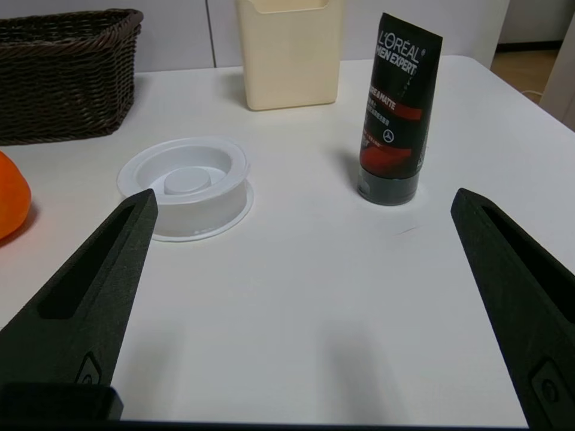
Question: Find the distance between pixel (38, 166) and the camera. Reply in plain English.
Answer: The estimated depth of pixel (38, 166) from the camera is 37.9 centimetres.

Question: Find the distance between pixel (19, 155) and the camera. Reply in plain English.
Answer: The estimated depth of pixel (19, 155) from the camera is 39.8 centimetres.

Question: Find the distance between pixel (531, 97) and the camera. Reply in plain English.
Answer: The estimated depth of pixel (531, 97) from the camera is 207.5 centimetres.

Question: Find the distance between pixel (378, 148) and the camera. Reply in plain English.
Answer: The estimated depth of pixel (378, 148) from the camera is 29.0 centimetres.

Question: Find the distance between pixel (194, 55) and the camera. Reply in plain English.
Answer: The estimated depth of pixel (194, 55) from the camera is 58.8 centimetres.

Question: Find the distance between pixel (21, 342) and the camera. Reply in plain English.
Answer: The estimated depth of pixel (21, 342) from the camera is 6.9 centimetres.

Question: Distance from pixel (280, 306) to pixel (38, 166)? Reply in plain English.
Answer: The direct distance between pixel (38, 166) and pixel (280, 306) works out to 30.2 centimetres.

